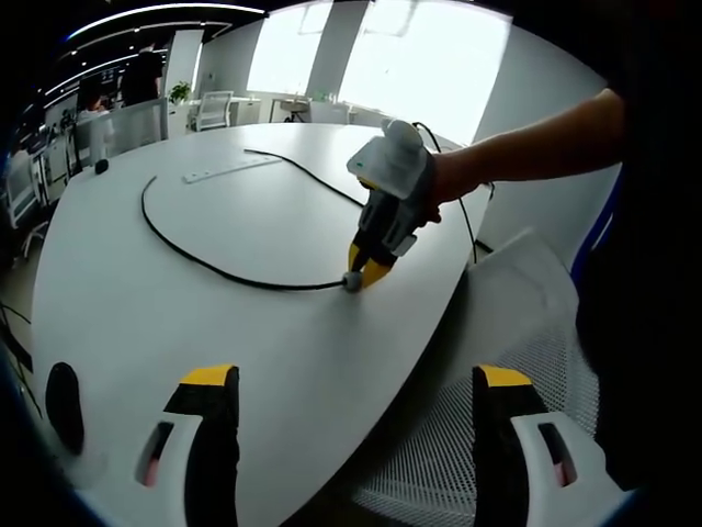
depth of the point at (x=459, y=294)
38.8 centimetres
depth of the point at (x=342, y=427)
17.4 centimetres
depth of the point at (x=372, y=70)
221.3 centimetres
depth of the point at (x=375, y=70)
219.5 centimetres
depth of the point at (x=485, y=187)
123.5 centimetres
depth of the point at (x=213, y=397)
6.8 centimetres
